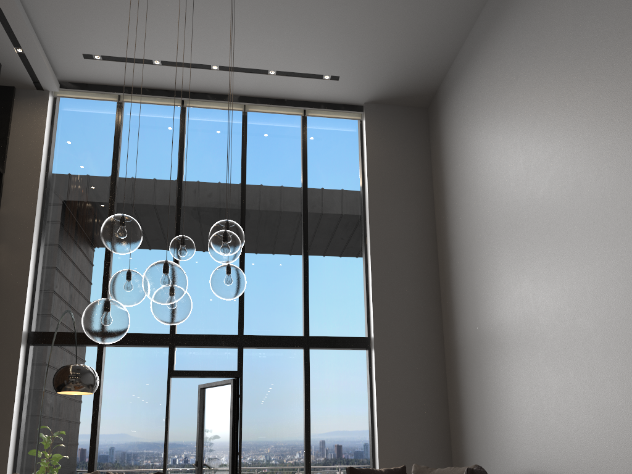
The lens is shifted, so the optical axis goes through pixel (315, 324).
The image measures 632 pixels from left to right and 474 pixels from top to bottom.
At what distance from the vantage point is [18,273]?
6.56m

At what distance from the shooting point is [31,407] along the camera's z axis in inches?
255

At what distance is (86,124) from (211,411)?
4.28m

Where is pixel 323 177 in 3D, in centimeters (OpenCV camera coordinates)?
(11, -212, 776)

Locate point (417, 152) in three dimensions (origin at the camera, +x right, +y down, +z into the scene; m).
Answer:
(1.46, -2.49, 7.77)

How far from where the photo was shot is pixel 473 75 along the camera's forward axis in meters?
6.41

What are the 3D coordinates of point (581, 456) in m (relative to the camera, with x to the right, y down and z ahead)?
(2.10, 1.04, 4.28)

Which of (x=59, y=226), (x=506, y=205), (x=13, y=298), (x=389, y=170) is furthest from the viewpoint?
(x=389, y=170)

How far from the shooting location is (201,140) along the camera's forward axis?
7611 millimetres

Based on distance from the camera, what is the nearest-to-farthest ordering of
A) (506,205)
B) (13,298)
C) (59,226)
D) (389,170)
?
(506,205)
(13,298)
(59,226)
(389,170)

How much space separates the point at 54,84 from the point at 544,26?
590cm

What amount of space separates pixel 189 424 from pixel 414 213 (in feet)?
60.4

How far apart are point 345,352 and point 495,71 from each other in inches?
147

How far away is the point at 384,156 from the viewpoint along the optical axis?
25.2ft

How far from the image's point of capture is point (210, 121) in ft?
25.3

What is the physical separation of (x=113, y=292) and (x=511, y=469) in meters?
4.11

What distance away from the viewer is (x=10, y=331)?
639 centimetres

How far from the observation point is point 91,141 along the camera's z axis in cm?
737

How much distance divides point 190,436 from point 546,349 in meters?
20.6

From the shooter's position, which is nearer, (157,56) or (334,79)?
(157,56)

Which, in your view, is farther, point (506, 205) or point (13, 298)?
point (13, 298)

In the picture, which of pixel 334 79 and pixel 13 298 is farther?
pixel 334 79

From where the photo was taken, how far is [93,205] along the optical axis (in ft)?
23.5
